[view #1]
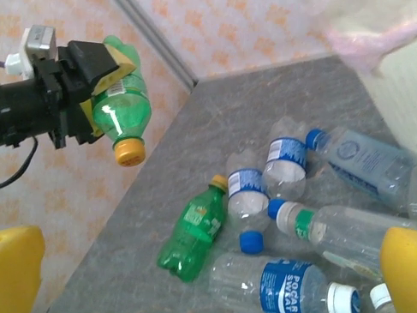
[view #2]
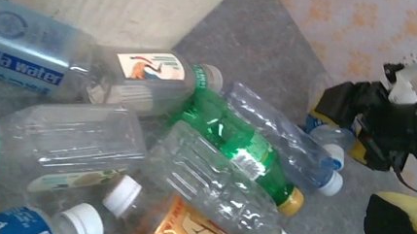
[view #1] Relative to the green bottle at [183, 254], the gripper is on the right.
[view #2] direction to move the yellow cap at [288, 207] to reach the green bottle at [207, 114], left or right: left
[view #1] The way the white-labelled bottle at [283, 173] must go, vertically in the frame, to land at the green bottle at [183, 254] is down.
